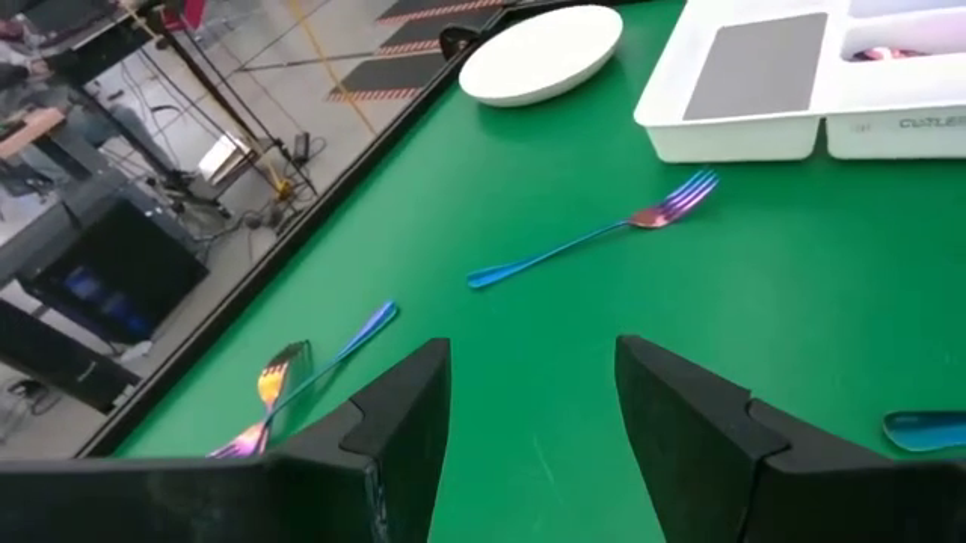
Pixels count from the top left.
**Question:** If the camera rolled a half turn around its lens axis, which side of the image would the slim iridescent utensil @ (921,430) be on, left or right?
**Answer:** Left

**Question:** Suppose a laser rangefinder on the camera measures both. Which reflection returns later, the slim iridescent utensil @ (921,430) or the teal handle @ (494,273)?
**Answer:** The teal handle

**Question:** If the slim iridescent utensil @ (921,430) is going to bump into the fork @ (661,213) by moving sideways, it has to move which way in the picture, left or right?
**Answer:** Left

**Question:** Which direction in the picture, left or right, would the fork @ (661,213) travel if it were pushed directly away from the gripper?
**Answer:** Right

**Question:** Sorting the slim iridescent utensil @ (921,430) and the fork @ (661,213) by pixel row counted from the top, largest first, which ends up first in the list: the slim iridescent utensil @ (921,430) or the fork @ (661,213)?
**Answer:** The slim iridescent utensil

